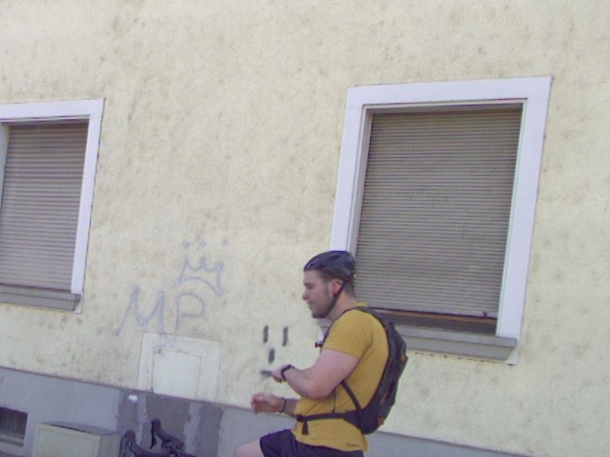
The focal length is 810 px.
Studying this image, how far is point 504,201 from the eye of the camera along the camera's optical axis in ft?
22.6

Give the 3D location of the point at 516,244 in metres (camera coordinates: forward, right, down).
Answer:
(6.63, 1.54, 0.13)

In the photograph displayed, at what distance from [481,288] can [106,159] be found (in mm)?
3675

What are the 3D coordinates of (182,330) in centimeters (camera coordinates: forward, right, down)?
(742, -113, 90)

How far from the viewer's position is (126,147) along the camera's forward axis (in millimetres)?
7929

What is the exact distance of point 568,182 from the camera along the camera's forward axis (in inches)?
260

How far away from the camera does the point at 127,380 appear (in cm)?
753

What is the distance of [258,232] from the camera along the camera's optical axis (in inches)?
288

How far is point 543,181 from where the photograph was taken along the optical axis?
6.65 m

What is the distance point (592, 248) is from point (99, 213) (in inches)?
170

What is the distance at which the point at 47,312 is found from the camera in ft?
26.1

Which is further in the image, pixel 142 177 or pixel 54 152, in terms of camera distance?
pixel 54 152

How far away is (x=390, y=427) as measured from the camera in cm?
368

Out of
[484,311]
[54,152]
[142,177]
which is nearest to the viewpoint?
[484,311]

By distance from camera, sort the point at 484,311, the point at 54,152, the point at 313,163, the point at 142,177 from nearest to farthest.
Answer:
the point at 484,311
the point at 313,163
the point at 142,177
the point at 54,152

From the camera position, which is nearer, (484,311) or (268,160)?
(484,311)

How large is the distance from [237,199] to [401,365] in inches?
161

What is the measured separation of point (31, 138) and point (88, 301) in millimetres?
1989

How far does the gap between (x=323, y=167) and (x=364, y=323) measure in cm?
377

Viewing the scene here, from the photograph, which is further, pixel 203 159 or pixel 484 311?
pixel 203 159

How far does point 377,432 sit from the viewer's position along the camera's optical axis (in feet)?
11.8

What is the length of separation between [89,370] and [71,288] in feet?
3.00

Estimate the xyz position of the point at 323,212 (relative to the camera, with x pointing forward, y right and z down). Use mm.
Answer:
(7142, 127, -131)
